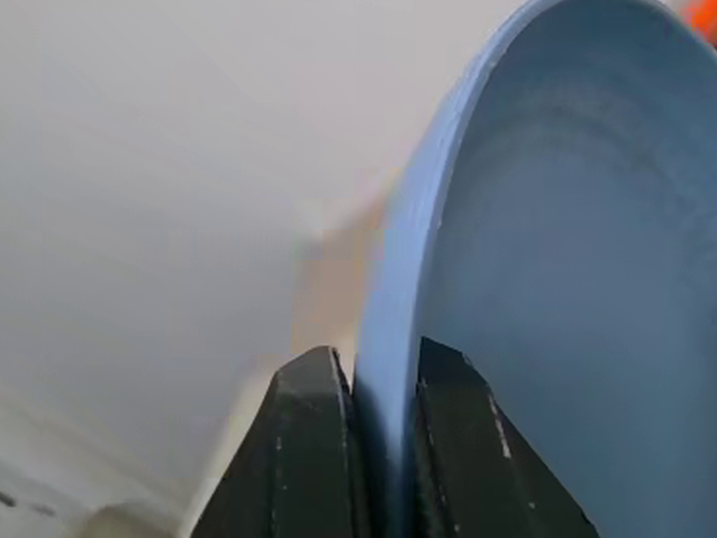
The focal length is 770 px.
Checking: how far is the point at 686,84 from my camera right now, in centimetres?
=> 17.4 cm
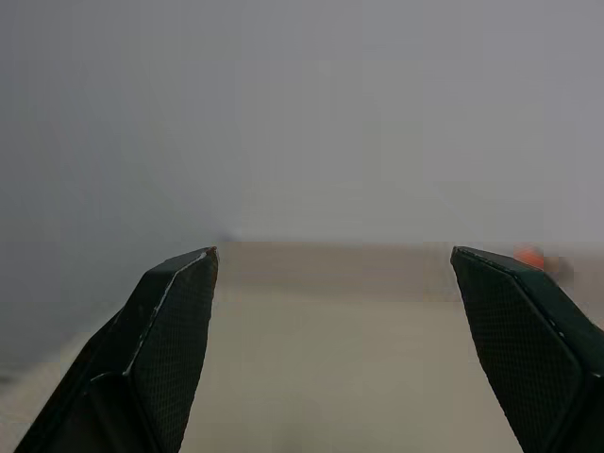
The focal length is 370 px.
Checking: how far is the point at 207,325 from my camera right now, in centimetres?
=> 9.4 cm
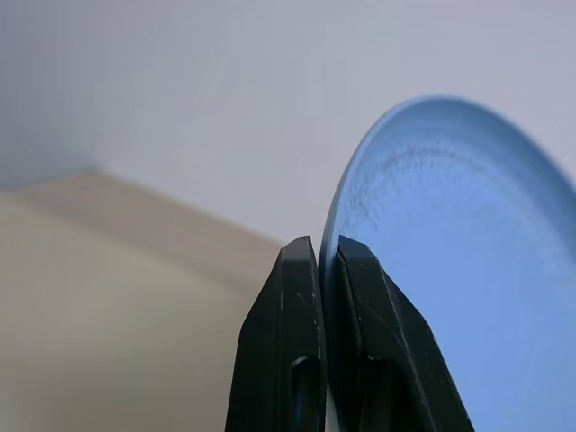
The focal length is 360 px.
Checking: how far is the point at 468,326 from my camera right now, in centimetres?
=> 14.3 cm
